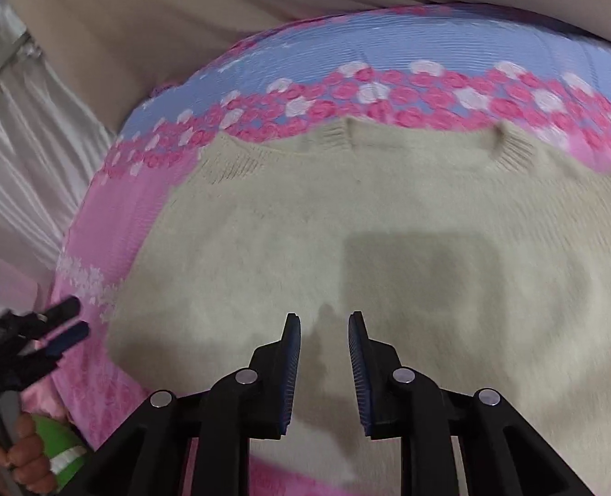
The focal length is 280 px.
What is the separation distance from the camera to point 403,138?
0.721 feet

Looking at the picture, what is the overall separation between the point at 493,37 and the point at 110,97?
2.336 ft

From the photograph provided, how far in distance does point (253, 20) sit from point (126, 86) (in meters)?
0.32

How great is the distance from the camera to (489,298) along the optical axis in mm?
154

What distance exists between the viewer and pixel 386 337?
0.17 m

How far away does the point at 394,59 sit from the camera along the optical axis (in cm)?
26.2

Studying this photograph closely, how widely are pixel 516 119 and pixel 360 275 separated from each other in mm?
205

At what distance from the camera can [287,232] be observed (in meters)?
0.23

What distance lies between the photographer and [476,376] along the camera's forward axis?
13.7 centimetres

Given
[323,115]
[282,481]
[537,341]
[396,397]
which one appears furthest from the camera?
[323,115]

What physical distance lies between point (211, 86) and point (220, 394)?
18.24 inches

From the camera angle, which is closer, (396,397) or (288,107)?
(396,397)

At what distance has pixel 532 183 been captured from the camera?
164 millimetres

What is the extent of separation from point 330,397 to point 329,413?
0.01 metres

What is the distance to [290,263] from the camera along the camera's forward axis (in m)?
0.21

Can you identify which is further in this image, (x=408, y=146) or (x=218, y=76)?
(x=218, y=76)

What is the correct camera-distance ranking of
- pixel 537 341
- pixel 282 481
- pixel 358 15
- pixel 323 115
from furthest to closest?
pixel 358 15, pixel 323 115, pixel 282 481, pixel 537 341

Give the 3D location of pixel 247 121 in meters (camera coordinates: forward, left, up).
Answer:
(0.305, 0.071, 0.150)

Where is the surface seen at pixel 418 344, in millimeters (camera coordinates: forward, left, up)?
(161, -71, -62)

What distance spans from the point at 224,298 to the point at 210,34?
51.8 centimetres

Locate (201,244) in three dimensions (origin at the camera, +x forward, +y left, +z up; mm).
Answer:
(251, 98, 3)

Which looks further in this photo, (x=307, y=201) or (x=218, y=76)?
(x=218, y=76)

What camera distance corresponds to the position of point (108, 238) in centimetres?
35.8
